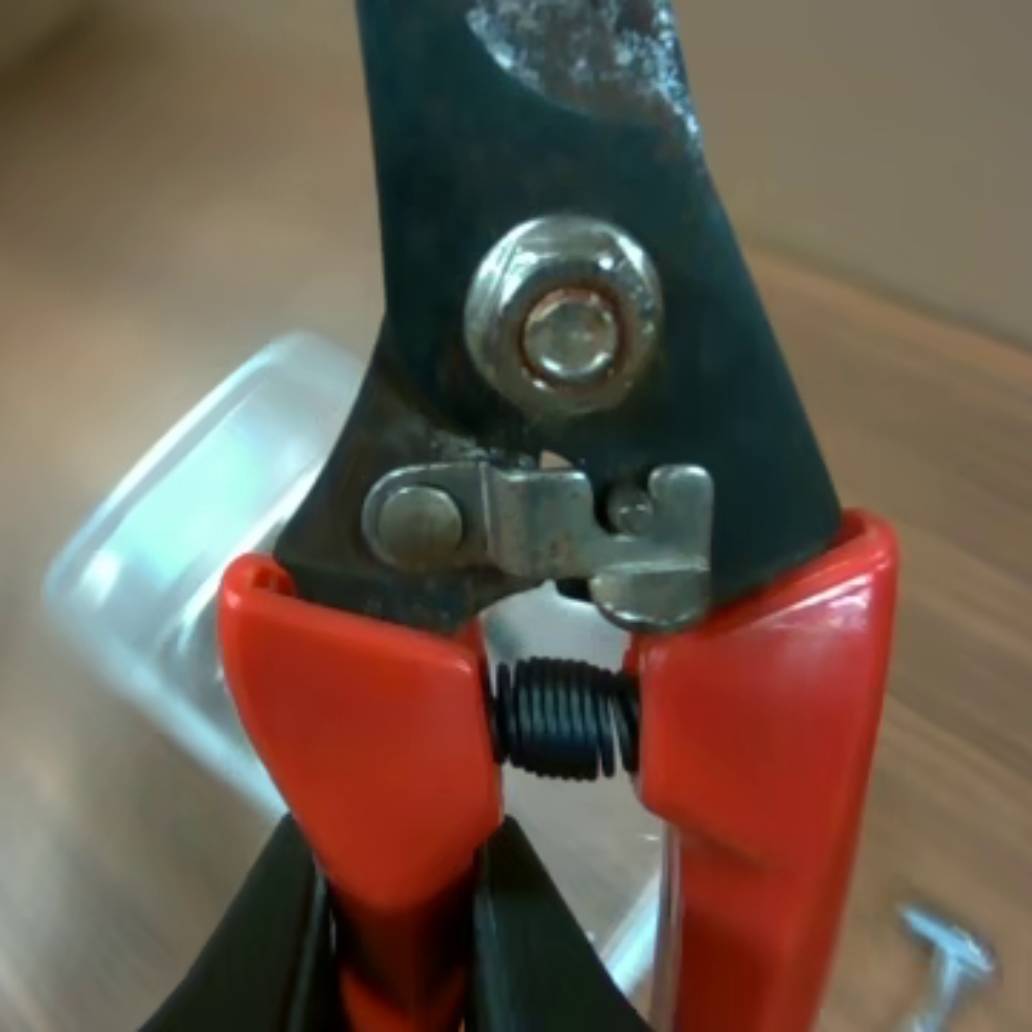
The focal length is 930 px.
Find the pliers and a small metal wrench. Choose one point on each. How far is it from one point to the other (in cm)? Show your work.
Pliers: at (574, 448), depth ≈ 7.1 cm
Small metal wrench: at (964, 964), depth ≈ 38.9 cm
Offset in the image plane ≈ 29.9 cm
Depth offset = 38.9 − 7.1 = 31.8 cm
Distance = √(offset in the image plane² + depth offset²) = √(29.9² + 31.8²) = 43.6 cm
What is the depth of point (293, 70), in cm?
75.2
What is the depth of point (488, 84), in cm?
6.5
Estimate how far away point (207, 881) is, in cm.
45.1
